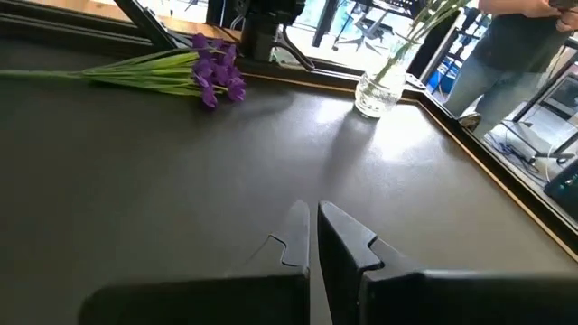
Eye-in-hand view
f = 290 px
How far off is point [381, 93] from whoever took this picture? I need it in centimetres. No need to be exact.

47cm

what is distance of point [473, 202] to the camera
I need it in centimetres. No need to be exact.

40cm

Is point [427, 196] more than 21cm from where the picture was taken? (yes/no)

yes

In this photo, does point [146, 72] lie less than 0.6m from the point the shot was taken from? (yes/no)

yes

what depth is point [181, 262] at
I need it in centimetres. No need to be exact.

21cm

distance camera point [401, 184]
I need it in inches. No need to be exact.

15in

